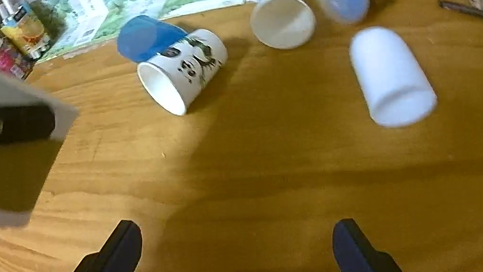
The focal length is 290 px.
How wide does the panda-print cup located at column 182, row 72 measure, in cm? 5.9 centimeters
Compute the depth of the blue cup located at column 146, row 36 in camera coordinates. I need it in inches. 13.7 inches
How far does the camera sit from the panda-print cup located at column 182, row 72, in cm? 28.5 centimeters
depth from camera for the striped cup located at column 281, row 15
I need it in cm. 31.0 centimeters
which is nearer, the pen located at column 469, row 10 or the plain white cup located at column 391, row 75 the plain white cup
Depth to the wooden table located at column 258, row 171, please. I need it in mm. 270 millimeters
